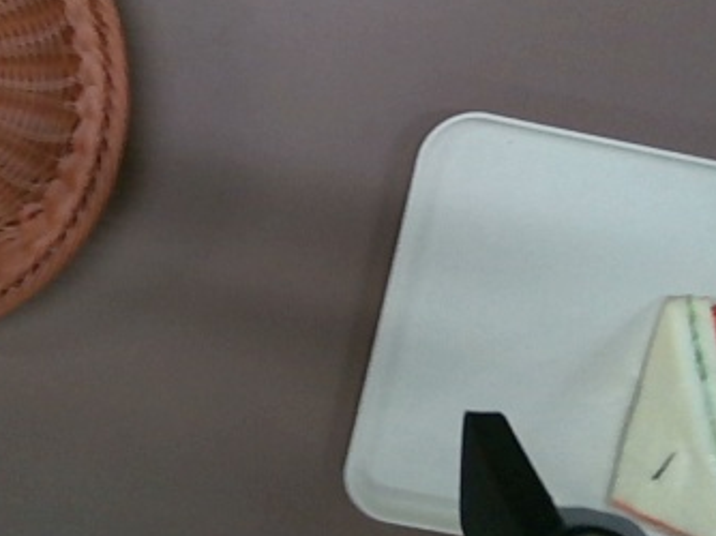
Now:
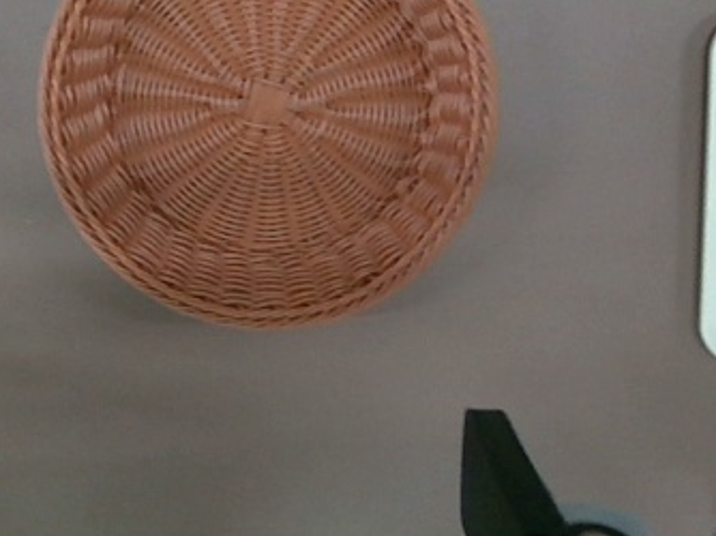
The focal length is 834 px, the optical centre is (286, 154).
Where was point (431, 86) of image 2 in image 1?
[80, 107]
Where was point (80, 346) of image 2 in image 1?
out of view
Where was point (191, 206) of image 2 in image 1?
out of view
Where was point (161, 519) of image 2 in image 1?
out of view
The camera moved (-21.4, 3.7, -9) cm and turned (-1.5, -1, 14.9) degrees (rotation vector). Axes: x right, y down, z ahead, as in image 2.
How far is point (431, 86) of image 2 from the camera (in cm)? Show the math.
Match in image 1: (80, 107)
Lens distortion: small
Corrected for the turn = (80, 107) rotated by (1.5, 1, -14.9) degrees = (87, 138)
Parallax in x = 87 - 431 = -344 px
Pixels from centre = 87 - 286 = -199 px
Depth = (focal length * move right - pixels from centre * move ahead) / parallax = (834 * (-21.4) - (-199) * (-9)) / (-344) = (-17847.6 - 1791) / (-344) = -19638.6 / (-344) = 57.1 cm
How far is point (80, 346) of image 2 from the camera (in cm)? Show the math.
Match in image 1: out of view, so can't triangulate
Depth ≈ 62.0 cm
